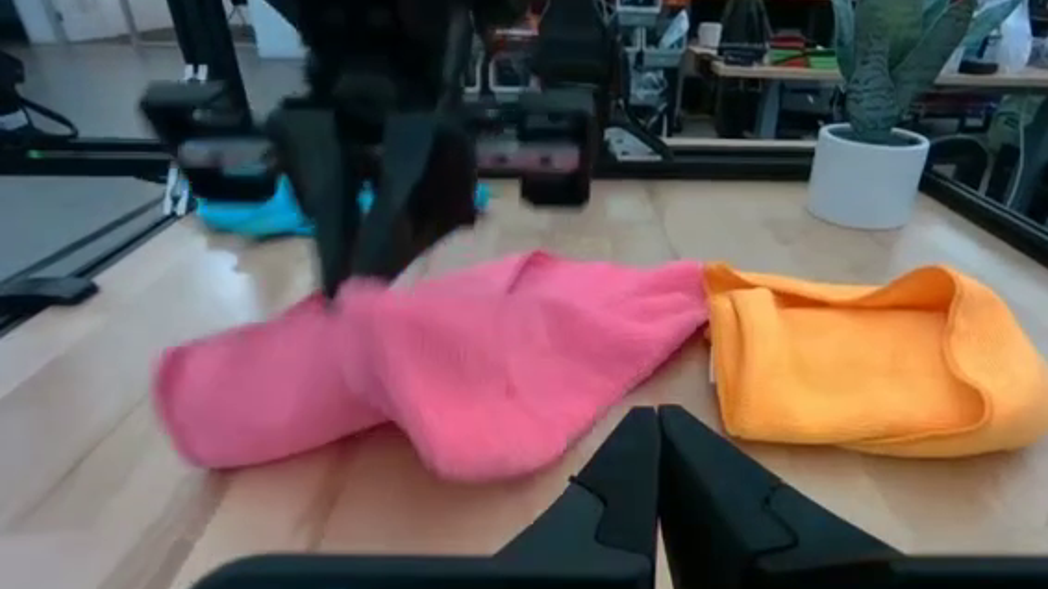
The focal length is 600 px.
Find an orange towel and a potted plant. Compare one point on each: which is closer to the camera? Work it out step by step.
Orange towel: at (871, 362), depth ≈ 30.2 cm
Potted plant: at (880, 104), depth ≈ 51.3 cm
Comparison: 30.2 < 51.3
Closer: orange towel
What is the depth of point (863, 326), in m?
0.332
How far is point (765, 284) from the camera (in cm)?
37.1
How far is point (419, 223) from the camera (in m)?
0.249
